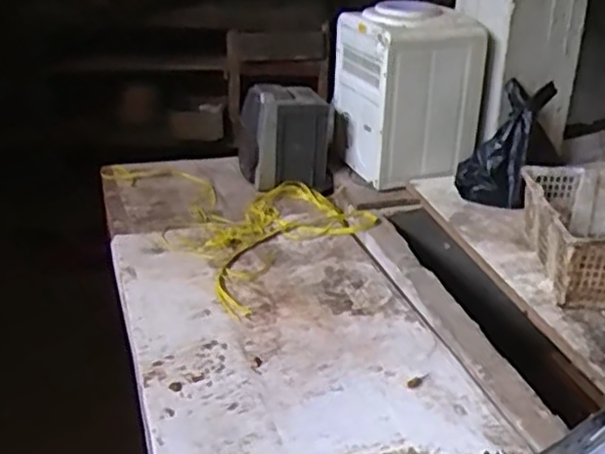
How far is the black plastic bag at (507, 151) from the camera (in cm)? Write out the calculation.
Opposite edges: (553, 81), (481, 204)
Actual size: about 36.1 cm
Apparent size = sqrt((553 - 481)^2 + (204 - 81)^2) = 143 px
Focal length: about 700 px
Distance from the camera = focal length * actual size / apparent size = 700 * 36.1 / 143 = 176.7 cm
